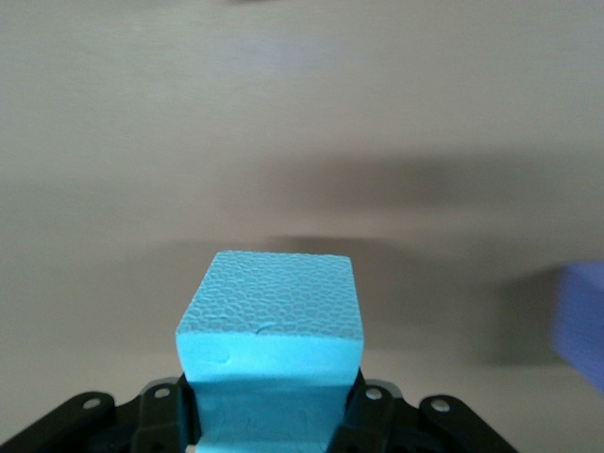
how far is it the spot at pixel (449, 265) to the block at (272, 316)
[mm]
142 mm
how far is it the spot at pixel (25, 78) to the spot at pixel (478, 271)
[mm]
286 mm
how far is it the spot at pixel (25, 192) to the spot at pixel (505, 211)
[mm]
291 mm
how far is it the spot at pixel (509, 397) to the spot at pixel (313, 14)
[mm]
269 mm
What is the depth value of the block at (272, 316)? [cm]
11.9 cm
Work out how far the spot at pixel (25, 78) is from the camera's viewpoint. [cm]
20.6 cm
